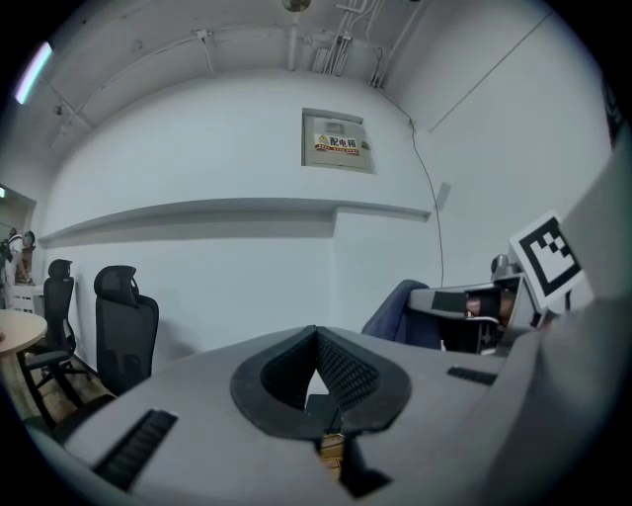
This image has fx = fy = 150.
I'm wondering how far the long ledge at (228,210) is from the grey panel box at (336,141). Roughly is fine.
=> 810 mm
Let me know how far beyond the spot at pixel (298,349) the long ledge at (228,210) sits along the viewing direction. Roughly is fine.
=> 697 mm
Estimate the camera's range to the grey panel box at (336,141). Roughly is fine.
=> 845 mm
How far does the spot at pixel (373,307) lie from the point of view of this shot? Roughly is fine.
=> 764 mm
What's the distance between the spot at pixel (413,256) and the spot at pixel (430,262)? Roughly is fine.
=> 172 mm
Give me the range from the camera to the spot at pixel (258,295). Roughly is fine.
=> 761 mm
